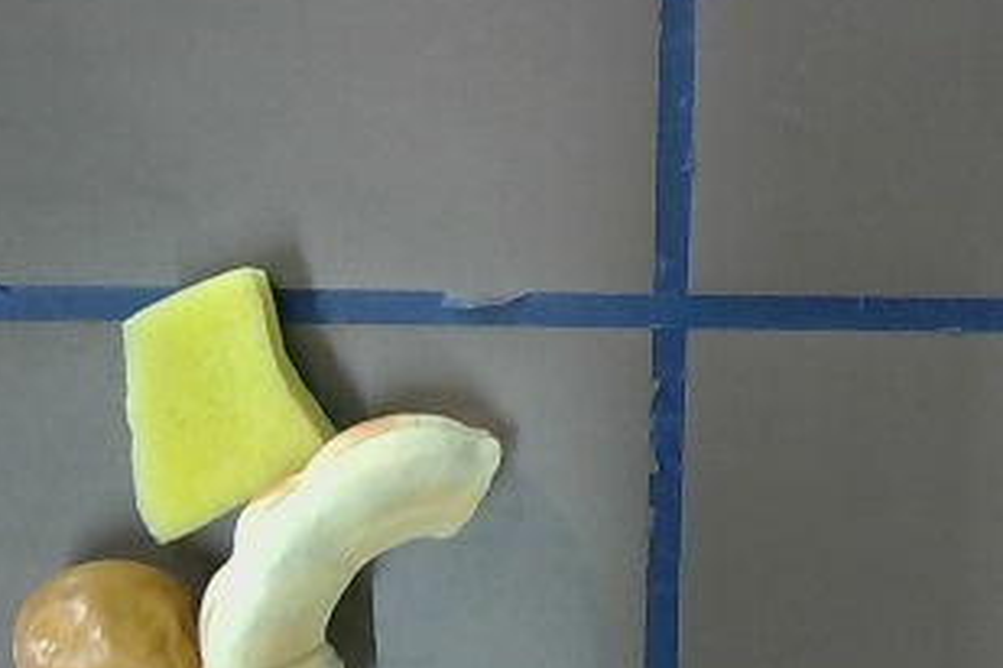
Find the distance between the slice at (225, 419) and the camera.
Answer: Roughly 42.1 centimeters.
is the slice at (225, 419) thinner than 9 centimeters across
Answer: Yep
